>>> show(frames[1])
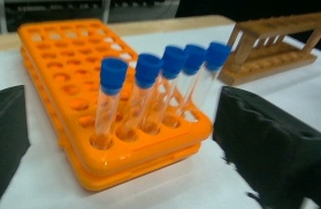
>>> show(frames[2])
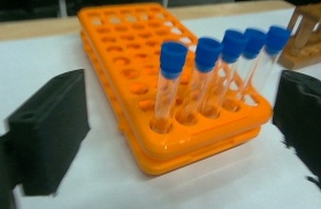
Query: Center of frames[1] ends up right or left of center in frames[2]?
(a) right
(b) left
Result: (a) right
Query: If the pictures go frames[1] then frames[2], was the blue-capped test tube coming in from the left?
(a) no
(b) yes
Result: (b) yes
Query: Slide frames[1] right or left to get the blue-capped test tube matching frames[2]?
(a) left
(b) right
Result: (b) right
